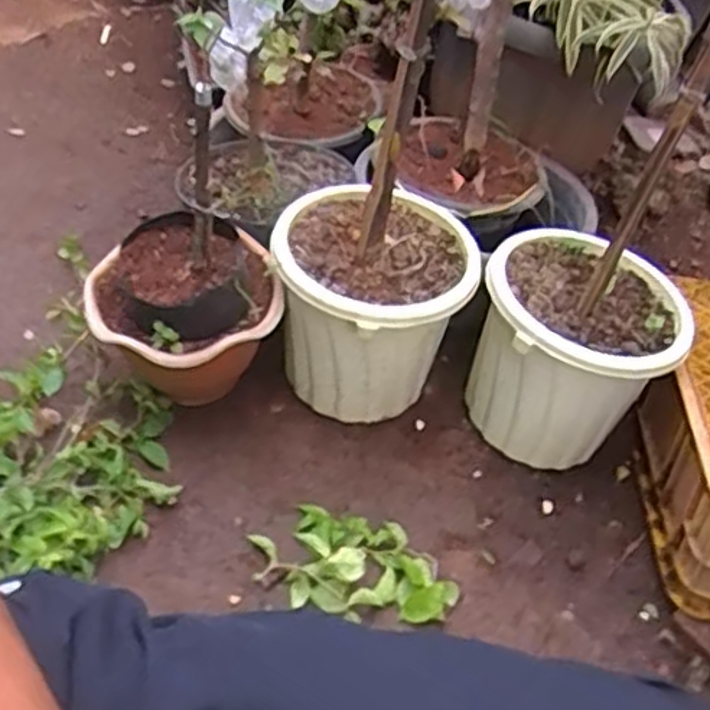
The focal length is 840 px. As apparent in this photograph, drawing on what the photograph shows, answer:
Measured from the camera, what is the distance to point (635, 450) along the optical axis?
1.219 m

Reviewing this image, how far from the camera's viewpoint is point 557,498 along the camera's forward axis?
114.5cm

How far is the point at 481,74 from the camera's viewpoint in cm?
121.1

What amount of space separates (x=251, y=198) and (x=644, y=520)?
70.5 centimetres

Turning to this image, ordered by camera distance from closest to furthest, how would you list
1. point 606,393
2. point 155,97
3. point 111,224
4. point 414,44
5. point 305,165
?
1. point 414,44
2. point 606,393
3. point 305,165
4. point 111,224
5. point 155,97

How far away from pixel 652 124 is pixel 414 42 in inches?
44.43

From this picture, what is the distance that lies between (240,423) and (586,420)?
46.3cm

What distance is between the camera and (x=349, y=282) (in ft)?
3.428

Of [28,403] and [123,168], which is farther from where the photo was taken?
[123,168]

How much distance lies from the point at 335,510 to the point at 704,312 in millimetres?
613

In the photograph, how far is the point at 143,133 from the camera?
1.631 meters

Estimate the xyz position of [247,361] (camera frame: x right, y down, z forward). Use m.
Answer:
(-0.146, 0.008, 1.153)

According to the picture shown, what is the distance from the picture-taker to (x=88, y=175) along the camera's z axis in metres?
1.555

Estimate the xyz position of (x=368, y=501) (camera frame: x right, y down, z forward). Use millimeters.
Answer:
(18, 186, 1099)

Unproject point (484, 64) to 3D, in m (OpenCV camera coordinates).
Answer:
(0.187, -0.419, 1.185)

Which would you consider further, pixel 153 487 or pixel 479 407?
pixel 479 407

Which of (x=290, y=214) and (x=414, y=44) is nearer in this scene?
(x=414, y=44)

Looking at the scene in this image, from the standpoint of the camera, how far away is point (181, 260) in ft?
3.499

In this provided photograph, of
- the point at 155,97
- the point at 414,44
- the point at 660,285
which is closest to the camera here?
the point at 414,44

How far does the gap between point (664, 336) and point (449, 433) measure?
31.8 centimetres

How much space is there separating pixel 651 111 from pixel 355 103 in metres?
0.768

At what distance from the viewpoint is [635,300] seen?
1.117 m

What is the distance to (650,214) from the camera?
164.6cm
